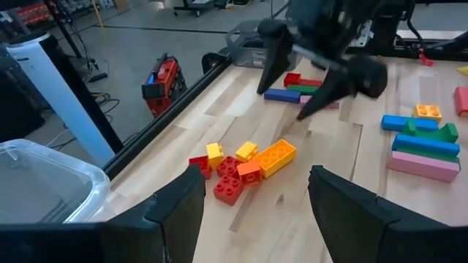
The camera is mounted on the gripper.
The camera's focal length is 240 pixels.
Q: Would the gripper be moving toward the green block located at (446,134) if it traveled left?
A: no
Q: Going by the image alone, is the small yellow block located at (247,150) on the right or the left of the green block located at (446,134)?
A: left
